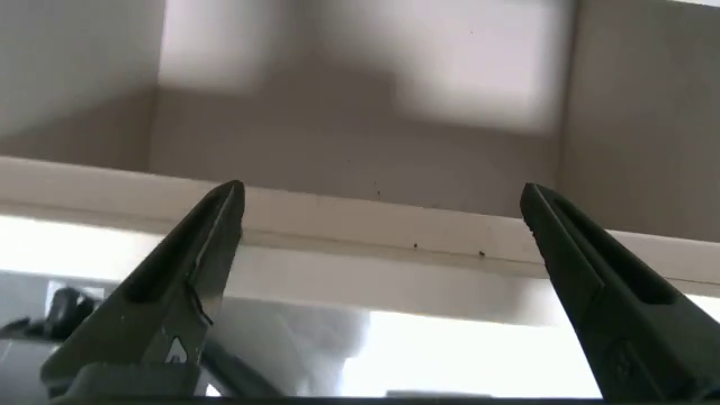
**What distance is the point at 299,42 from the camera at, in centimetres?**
29.4 centimetres

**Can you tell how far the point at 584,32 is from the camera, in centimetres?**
29.3 centimetres

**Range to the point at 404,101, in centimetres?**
30.0 centimetres

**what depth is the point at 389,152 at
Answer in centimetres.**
30.2 centimetres

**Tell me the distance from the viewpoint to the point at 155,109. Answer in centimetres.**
29.1 centimetres

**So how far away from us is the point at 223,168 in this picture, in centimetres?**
29.4 centimetres

